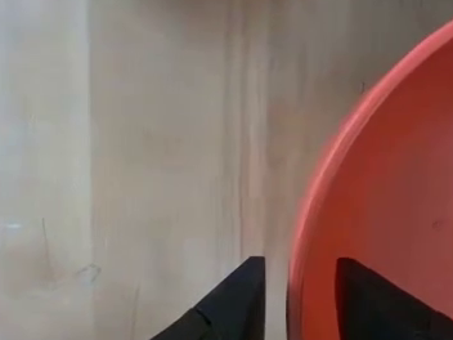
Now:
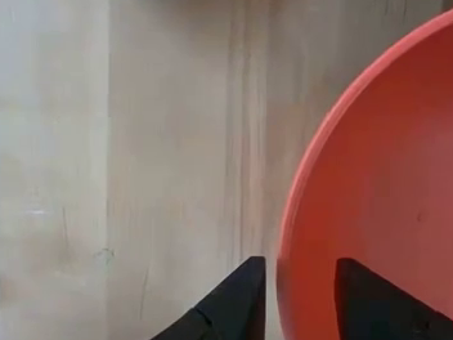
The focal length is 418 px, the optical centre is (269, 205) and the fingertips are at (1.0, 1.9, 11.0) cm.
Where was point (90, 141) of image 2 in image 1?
[71, 147]
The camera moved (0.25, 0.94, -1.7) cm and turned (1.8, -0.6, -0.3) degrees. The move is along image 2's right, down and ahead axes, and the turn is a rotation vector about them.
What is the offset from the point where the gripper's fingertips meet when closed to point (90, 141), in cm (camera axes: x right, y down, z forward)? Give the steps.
Same point in image 1: (71, 147)
Lens distortion: small
Without the rotation = (71, 147) rotated by (-1.8, 0.6, 0.3) degrees = (77, 160)
Parallax in y = 160 - 141 = 19 px
Pixels from centre = 160 - 205 = -45 px
Depth = (focal length * move down - pixels from centre * move ahead) / parallax = (418 * 0.94 - (-45) * (-1.7)) / 19 = (392.92 - 76.5) / 19 = 316.42 / 19 = 16.7 cm
Right of the camera = (x - centre x) * depth / focal length = (90 - 269) * 16.7 / 418 = -7.2 cm
Down from the camera = (y - centre y) * depth / focal length = (141 - 205) * 16.7 / 418 = -2.6 cm
Offset = (right, down, depth) - fingertips = (-7.2, -2.6, 16.7) - (1.0, 1.9, 11.0) = (-8.2, -4.5, 5.7) cm
Between the fingers? no
